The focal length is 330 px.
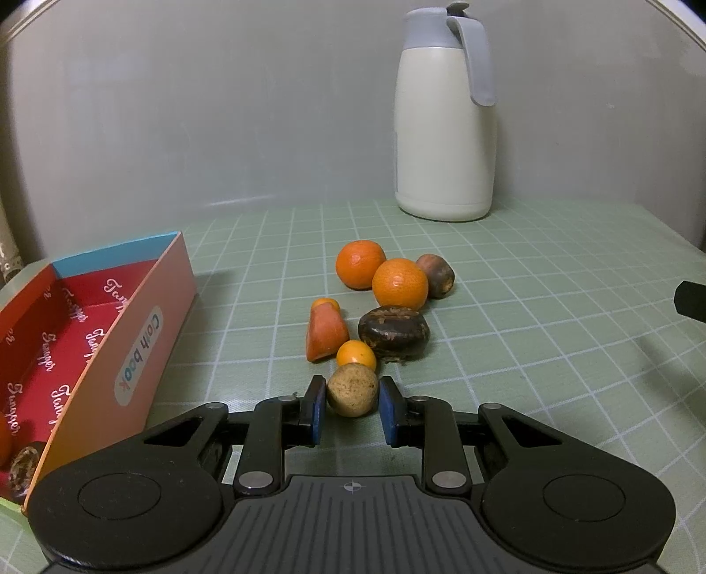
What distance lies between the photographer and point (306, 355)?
19.8cm

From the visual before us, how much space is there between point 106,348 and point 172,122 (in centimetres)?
41.6

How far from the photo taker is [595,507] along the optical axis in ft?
0.135

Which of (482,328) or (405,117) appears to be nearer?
(482,328)

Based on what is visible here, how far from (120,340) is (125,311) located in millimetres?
16

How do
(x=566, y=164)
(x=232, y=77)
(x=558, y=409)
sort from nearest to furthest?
(x=558, y=409)
(x=232, y=77)
(x=566, y=164)

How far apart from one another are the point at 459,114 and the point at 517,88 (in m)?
0.213

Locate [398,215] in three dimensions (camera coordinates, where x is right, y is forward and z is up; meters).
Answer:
(0.057, 0.394, 0.110)

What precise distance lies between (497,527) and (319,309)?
0.156 m

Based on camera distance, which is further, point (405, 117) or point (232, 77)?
point (232, 77)

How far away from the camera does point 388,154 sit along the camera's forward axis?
1.428ft

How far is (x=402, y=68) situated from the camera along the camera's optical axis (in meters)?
0.302

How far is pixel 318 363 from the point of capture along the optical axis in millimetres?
191

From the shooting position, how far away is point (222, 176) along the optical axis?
0.435 metres

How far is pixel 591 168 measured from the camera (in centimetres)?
44.7

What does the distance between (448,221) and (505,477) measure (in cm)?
34.9

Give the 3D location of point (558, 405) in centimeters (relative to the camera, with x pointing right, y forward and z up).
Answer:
(11.2, 14.8, -5.5)

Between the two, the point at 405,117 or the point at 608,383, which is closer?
the point at 608,383

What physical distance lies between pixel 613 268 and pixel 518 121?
287 mm

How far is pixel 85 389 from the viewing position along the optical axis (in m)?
0.102

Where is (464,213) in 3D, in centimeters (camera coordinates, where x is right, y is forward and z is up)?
(13.1, 35.8, 10.6)

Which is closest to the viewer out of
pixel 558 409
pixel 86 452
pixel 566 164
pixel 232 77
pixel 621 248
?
pixel 86 452

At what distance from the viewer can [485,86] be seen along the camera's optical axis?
9.48 inches
